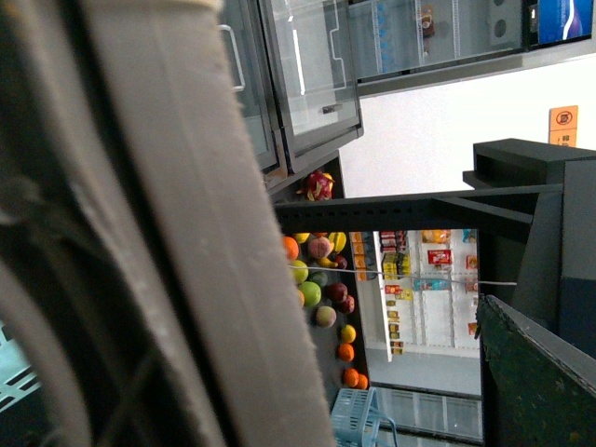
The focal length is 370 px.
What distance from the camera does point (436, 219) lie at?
2.144 feet

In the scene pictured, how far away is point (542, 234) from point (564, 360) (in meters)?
0.413

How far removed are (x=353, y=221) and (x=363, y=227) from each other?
24mm

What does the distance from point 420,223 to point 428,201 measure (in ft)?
0.158

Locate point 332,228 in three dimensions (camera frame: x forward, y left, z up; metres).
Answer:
(0.741, -0.071, -0.003)

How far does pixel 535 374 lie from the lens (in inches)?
3.05

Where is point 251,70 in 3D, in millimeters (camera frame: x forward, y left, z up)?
(743, 91, 315)

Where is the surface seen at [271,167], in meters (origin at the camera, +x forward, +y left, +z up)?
(0.771, 0.053, 0.124)

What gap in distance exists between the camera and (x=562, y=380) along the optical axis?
71 millimetres

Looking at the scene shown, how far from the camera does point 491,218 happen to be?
0.529 metres

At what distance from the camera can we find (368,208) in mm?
691

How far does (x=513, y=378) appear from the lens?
8.5 cm

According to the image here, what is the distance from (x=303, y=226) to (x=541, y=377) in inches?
27.14

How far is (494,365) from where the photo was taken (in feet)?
0.300

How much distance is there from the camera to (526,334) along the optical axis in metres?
0.080

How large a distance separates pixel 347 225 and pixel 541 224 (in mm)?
341

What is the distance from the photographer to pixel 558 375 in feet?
0.235
